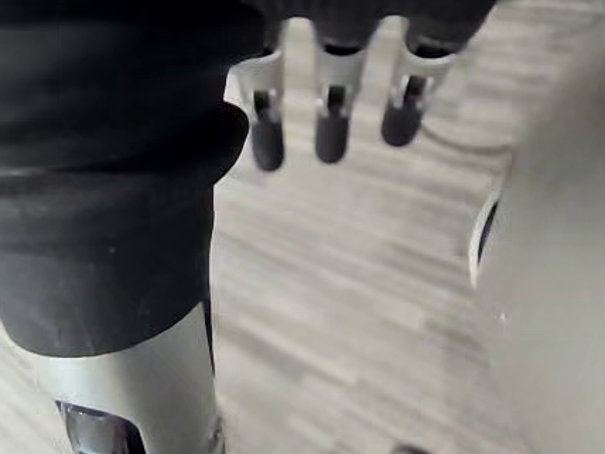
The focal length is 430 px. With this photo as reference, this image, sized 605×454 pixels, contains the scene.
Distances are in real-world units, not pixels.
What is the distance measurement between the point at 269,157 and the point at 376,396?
1.588ft

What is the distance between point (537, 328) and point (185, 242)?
0.151 m

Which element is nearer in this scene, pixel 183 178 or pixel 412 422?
pixel 183 178

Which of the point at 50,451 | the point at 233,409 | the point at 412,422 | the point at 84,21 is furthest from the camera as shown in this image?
the point at 50,451

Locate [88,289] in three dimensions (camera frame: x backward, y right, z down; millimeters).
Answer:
(-62, -30, 9)

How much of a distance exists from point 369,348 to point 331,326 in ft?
0.216

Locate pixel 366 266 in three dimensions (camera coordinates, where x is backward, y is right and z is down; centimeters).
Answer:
(-63.5, 9.6, 5.8)

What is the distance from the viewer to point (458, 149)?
58.8 cm

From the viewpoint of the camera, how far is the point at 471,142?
1.905 feet

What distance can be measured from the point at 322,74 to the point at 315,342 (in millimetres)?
583

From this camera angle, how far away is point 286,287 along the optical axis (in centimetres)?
69.4

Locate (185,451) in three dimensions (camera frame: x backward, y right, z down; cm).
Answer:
(-8.6, -2.2, 4.3)

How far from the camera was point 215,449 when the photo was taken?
0.097m

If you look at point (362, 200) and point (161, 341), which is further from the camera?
point (362, 200)

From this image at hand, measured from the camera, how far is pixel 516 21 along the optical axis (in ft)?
1.838

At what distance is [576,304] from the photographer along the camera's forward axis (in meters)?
0.147

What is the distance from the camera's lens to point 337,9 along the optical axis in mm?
84

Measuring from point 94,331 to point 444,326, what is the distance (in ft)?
1.867

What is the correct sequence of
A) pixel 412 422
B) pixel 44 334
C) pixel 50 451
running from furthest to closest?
pixel 50 451
pixel 412 422
pixel 44 334

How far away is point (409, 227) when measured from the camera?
609mm

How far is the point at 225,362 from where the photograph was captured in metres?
0.734

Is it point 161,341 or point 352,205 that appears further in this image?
point 352,205
